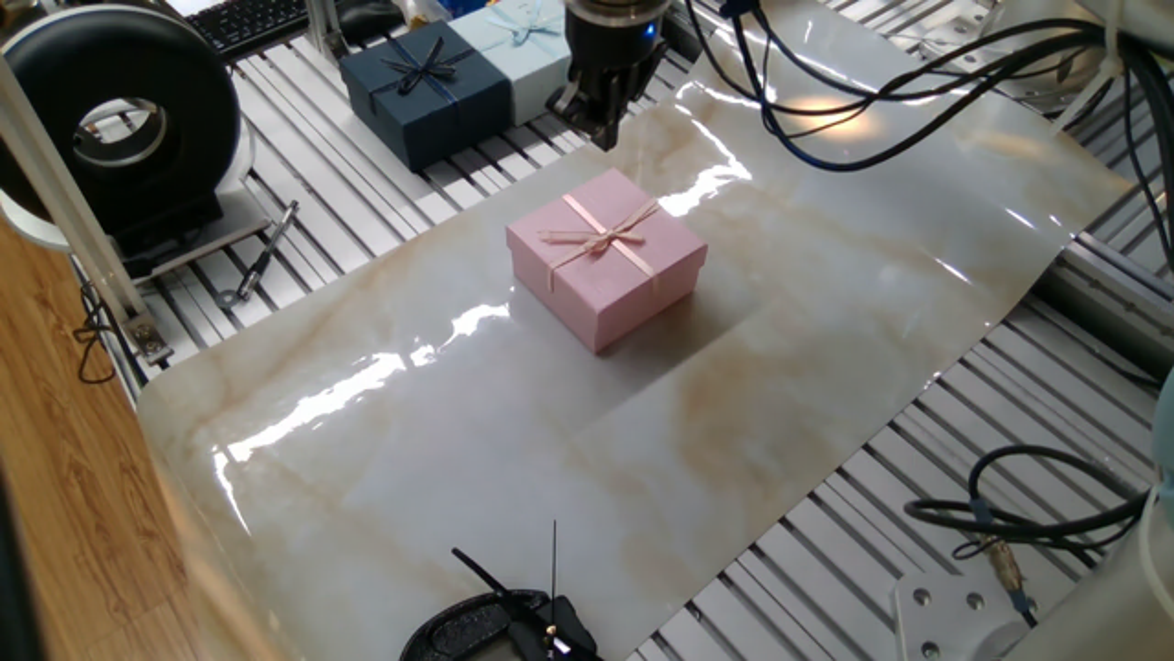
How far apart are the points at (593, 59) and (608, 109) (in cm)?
6.7
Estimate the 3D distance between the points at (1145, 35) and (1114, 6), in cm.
1.8
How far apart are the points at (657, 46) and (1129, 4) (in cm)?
41.1
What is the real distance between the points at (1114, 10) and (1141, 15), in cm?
1.4
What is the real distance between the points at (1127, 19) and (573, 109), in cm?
40.0
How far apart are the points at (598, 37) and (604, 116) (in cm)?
10.2
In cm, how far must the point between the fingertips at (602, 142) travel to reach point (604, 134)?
2.2
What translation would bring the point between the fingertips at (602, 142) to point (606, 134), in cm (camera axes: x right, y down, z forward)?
0.3, -0.1, -2.4
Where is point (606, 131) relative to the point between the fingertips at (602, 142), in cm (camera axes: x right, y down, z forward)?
0.3, -0.4, -2.8
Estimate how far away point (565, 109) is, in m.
0.68
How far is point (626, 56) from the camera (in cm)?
64.5
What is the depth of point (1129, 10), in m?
0.36
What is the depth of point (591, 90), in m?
0.69
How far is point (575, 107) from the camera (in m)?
0.68
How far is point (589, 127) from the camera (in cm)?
72.0
